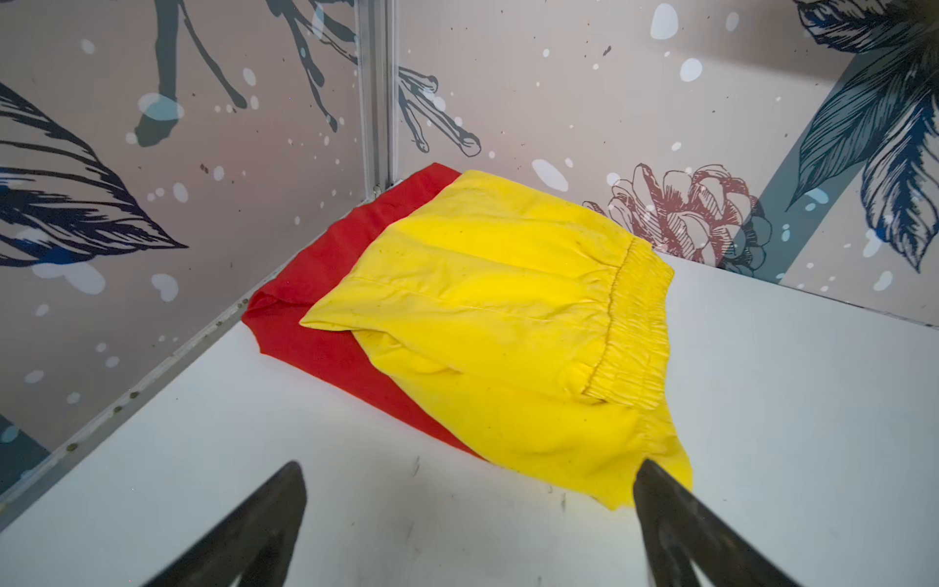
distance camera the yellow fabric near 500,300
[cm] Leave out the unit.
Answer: 25.0
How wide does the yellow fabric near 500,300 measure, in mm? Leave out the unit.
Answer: 282
